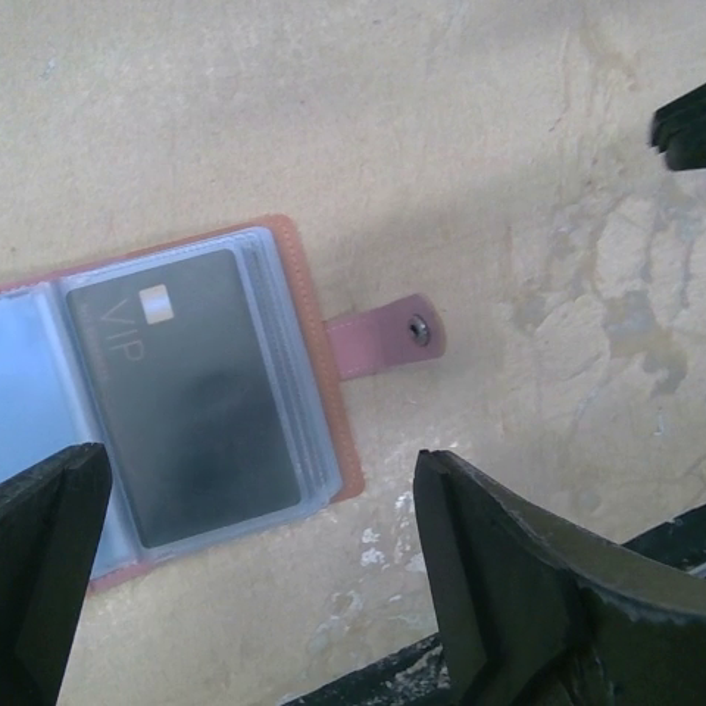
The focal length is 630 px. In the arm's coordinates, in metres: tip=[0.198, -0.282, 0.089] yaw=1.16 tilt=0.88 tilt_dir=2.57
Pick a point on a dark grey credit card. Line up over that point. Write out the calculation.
Dark grey credit card: pixel (165, 324)
Going straight down, the gripper lands at: (233, 438)
Gap right in the picture ~ -0.021 m
Gap up in the picture ~ 0.037 m
Picture right, in the arm's axes = (cos(yaw), sin(yaw)) = (cos(1.16), sin(1.16)) = (0.399, 0.917)
Picture up, in the arm's axes = (-sin(yaw), cos(yaw)) = (-0.917, 0.399)
Move = gap right * picture right + gap up * picture up = -0.021 * (0.399, 0.917) + 0.037 * (-0.917, 0.399) = (-0.042, -0.004) m
New position = tip + move = (0.198, -0.282) + (-0.042, -0.004) = (0.156, -0.286) m
Distance to move = sqrt((-0.042)**2 + (-0.004)**2) = 0.042 m
Already lined up (within 0.02 m)? 0.042 >= 0.02, so no
